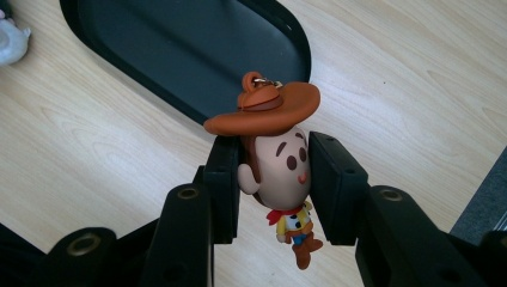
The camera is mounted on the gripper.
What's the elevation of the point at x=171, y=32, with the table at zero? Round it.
About 0 centimetres
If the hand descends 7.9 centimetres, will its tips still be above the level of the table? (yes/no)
Yes
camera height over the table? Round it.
About 30 centimetres
